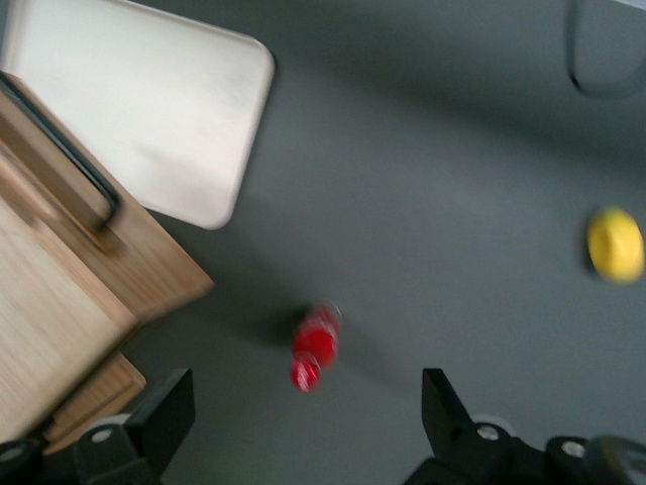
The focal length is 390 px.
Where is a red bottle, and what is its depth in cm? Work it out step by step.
Pixel: (315, 348)
Edges: (293, 346), (337, 350)
Size in pixels = √((337 - 293)² + (350 - 346)²) = 44 px
Actual size ≈ 5.4 cm
Depth = focal length × actual size / size in pixels = 390 × 5.4 / 44 = 47.9 cm
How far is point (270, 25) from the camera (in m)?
0.530
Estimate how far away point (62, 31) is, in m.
0.553
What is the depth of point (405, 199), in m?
0.544
